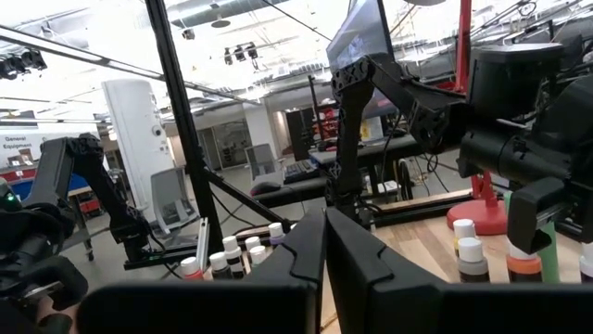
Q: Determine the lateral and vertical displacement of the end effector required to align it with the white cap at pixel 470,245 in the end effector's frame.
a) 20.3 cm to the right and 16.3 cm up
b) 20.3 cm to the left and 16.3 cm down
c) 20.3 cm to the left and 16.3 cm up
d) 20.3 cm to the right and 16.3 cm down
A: d)
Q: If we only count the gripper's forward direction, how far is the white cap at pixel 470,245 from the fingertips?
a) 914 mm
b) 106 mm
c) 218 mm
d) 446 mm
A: c)
